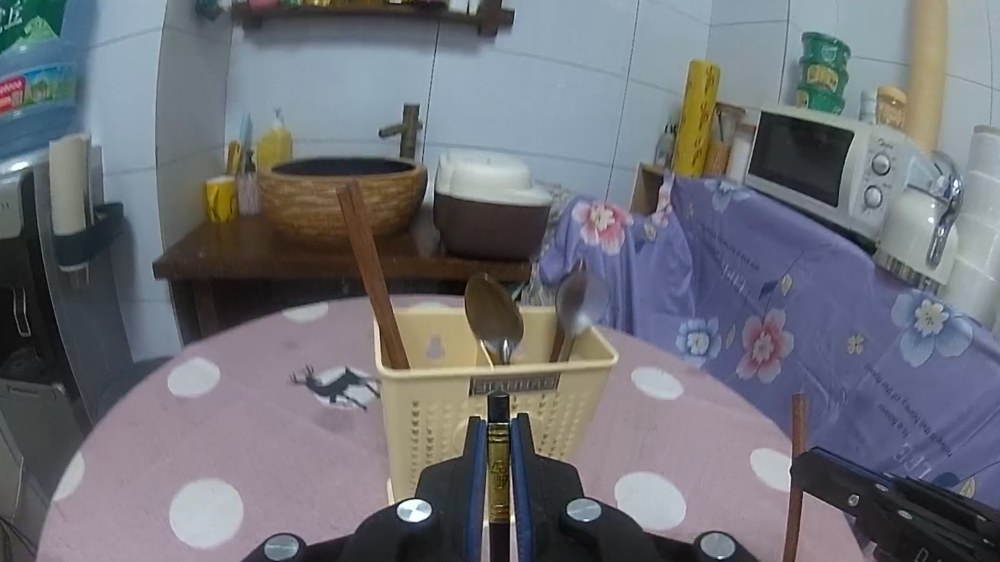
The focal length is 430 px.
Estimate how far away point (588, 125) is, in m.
1.210
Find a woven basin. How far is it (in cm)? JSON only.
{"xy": [300, 190], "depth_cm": 72.0}
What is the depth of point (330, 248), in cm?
79.8
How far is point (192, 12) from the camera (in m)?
0.576
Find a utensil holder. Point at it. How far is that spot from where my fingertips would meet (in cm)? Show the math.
Where the fingertips would meet: pixel (498, 431), depth: about 13.1 cm
Utensil holder: pixel (429, 403), depth: about 23.0 cm
Ahead = object depth - fingertip depth = 23.0 - 13.1 = 9.9 cm
Right of the fingertips: about -3.8 cm
Down from the fingertips: about 1.1 cm
Distance = sqrt(ahead^2 + right^2 + down^2) = sqrt(9.9^2 + (-3.8)^2 + 1.1^2) = 10.7 cm
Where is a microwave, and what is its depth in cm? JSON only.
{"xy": [835, 168], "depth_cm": 68.7}
